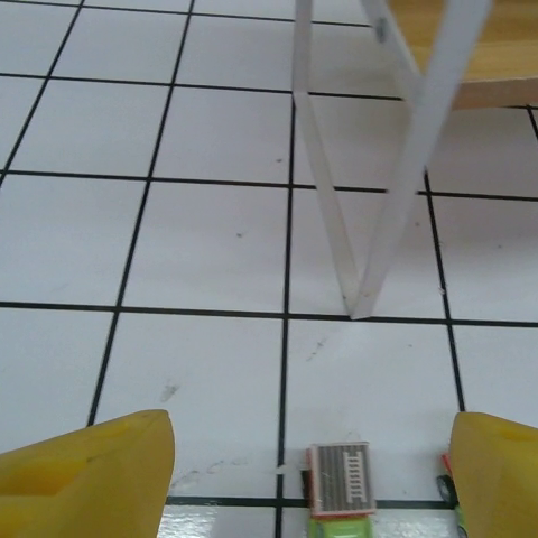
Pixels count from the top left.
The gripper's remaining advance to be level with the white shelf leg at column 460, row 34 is 6.2 centimetres.
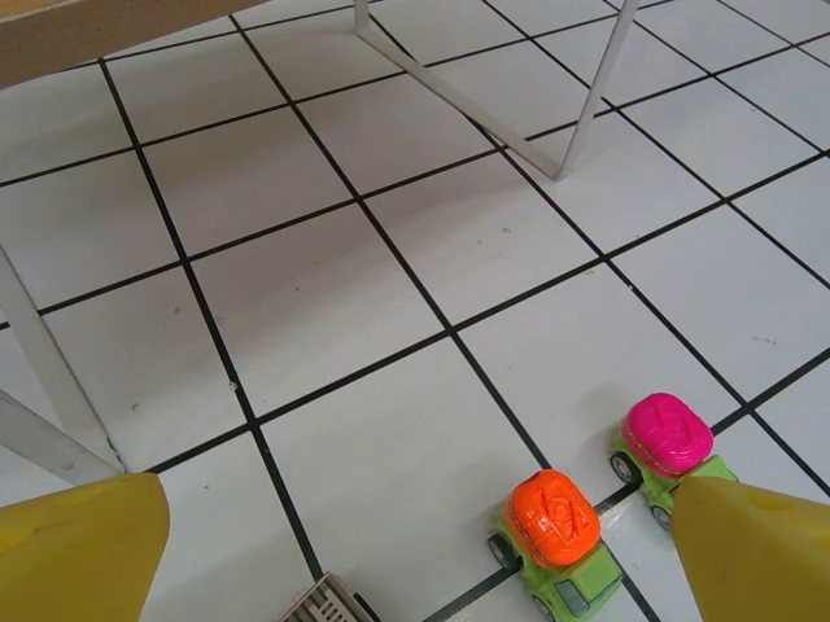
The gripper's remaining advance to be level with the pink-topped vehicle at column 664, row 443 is 8.0 centimetres.
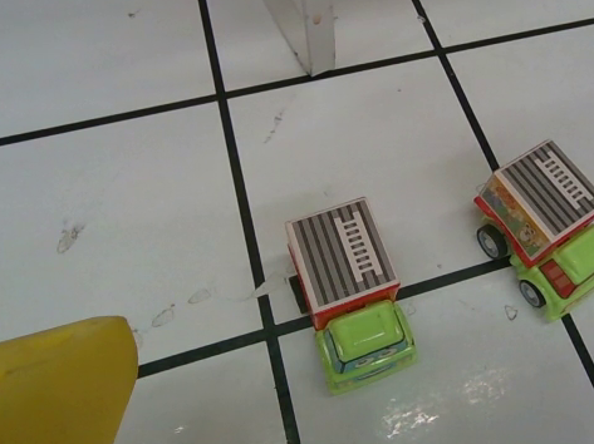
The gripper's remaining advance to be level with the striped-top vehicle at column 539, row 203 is 6.4 centimetres.
